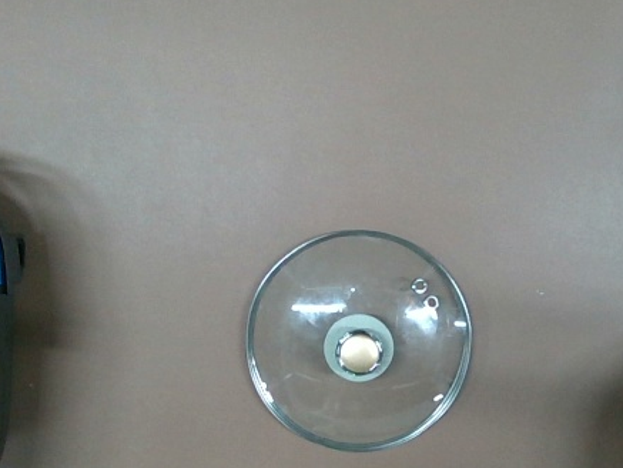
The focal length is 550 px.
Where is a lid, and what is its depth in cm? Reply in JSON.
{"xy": [361, 331], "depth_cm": 54.7}
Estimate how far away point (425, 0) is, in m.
0.553
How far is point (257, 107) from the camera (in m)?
0.572
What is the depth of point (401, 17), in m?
0.556
